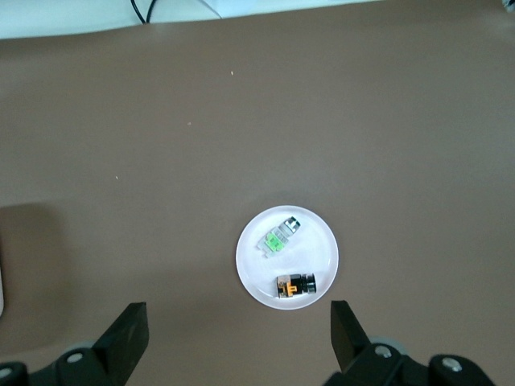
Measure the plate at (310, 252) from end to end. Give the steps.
True size: about 18.4 cm
Opposite edges: (287, 206), (287, 309)
Size in pixels = 309 - 206 = 103 px
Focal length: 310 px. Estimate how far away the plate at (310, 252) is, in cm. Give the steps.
Distance from the camera = focal length * true size / size in pixels = 310 * 18.4 / 103 = 55.4 cm
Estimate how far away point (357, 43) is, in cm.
61.3
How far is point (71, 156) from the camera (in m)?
0.573
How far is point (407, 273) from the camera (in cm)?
57.9
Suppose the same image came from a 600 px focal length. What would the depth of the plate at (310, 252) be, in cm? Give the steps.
Distance from the camera = focal length * true size / size in pixels = 600 * 18.4 / 103 = 107.2 cm
